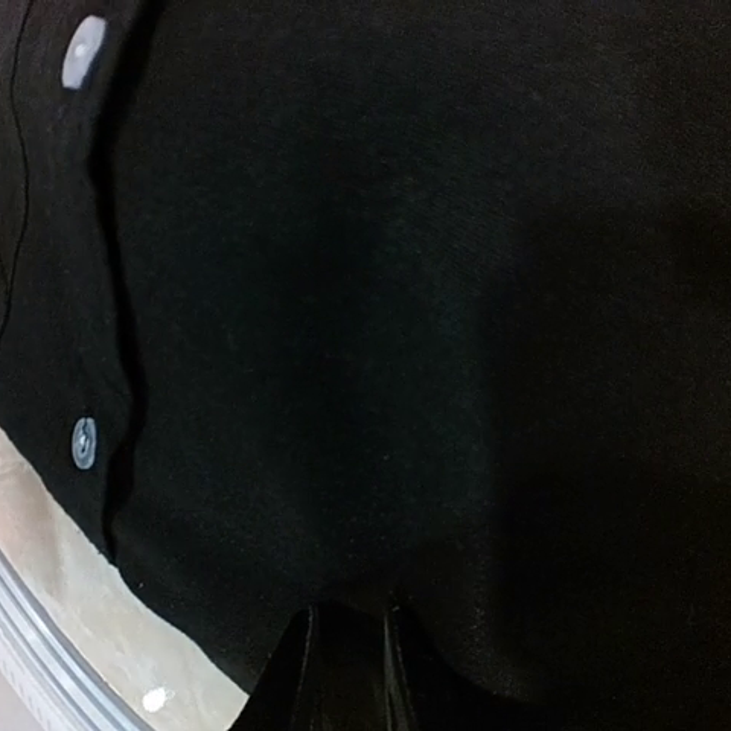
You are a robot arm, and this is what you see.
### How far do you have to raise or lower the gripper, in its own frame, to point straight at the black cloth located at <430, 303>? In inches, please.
Go 2.3 in up.

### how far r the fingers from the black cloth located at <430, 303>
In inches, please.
2.5 in, roughly.

